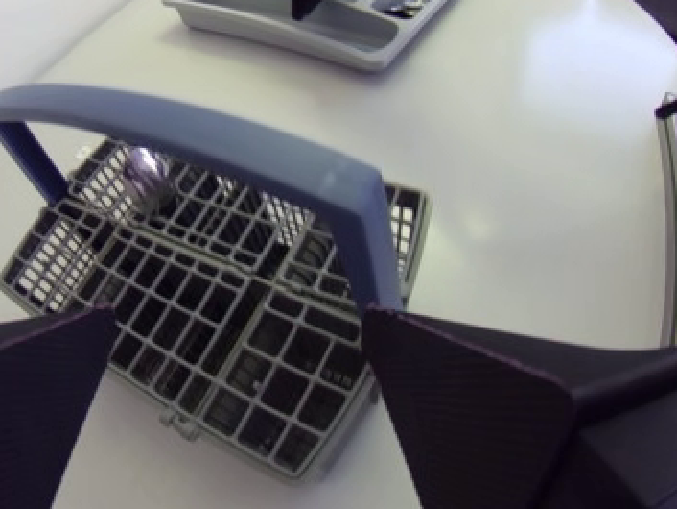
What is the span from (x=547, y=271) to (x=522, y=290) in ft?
0.094

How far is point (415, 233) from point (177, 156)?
121 millimetres

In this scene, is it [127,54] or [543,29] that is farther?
[127,54]

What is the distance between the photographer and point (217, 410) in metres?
0.169

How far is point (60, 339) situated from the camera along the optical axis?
0.068 metres

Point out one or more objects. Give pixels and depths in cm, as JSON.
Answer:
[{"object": "basket", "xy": [217, 314], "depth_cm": 19.5}, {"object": "blue handle", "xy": [200, 141], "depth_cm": 11.2}]

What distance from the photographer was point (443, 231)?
1.127ft

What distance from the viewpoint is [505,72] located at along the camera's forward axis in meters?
0.438

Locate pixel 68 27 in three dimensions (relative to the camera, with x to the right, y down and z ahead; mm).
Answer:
(-458, -398, 576)

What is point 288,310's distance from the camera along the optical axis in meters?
0.189

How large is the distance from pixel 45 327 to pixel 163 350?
0.405 feet

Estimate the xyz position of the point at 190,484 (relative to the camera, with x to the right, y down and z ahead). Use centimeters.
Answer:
(-9.1, 16.0, 25.5)

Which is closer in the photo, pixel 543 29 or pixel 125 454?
pixel 125 454

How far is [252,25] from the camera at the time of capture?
472mm

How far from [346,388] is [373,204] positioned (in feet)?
0.308

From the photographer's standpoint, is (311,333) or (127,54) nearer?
(311,333)

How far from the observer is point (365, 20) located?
1.522 ft

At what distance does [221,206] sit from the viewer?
22.0 centimetres
